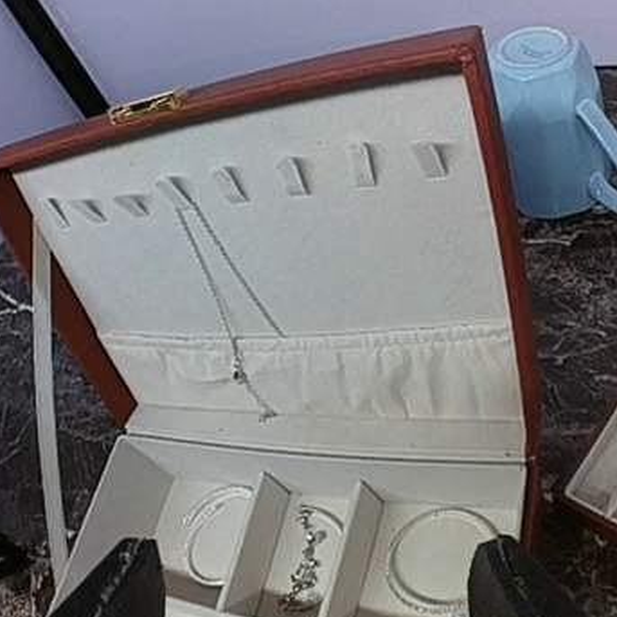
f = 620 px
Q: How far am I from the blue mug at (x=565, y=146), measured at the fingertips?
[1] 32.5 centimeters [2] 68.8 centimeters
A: [1] 32.5 centimeters
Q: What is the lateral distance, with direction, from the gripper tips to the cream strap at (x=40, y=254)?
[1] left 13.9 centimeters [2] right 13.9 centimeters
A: [1] left 13.9 centimeters
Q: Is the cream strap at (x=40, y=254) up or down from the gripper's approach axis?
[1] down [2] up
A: [1] down
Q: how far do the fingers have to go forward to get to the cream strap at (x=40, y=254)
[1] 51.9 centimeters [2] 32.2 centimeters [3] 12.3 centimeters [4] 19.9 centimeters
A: [4] 19.9 centimeters
